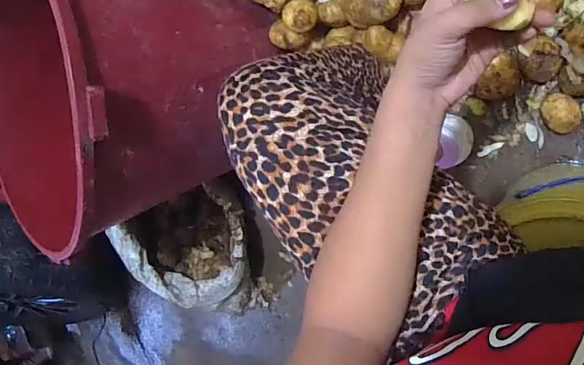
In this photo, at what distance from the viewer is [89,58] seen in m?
0.504

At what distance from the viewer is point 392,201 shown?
13.15 inches

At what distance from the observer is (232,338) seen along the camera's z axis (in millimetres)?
1248

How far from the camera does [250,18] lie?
76.9cm

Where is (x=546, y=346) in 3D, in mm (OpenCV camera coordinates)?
(141, 99, 218)

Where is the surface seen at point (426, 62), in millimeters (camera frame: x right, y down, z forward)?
(92, -84, 297)

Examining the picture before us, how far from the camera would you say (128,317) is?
153.5 cm

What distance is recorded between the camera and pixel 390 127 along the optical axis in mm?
331

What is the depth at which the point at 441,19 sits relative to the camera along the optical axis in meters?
0.281

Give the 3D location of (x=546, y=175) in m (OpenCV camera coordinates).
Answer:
(0.429, -0.009, 0.681)

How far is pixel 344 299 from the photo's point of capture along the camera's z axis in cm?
34.3

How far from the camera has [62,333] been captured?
1788 millimetres
